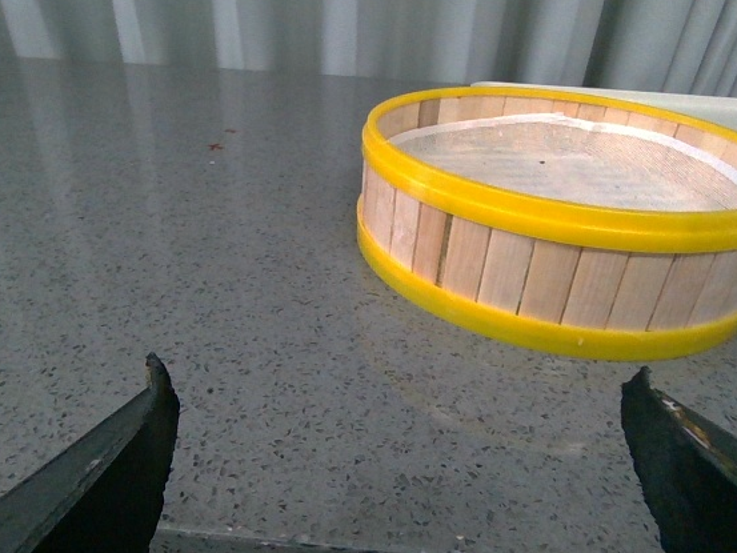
range to pixel (x=51, y=29): 74 centimetres.
pixel (x=389, y=227) camera depth: 26 centimetres.
pixel of the grey speckled tabletop: (x=123, y=225)
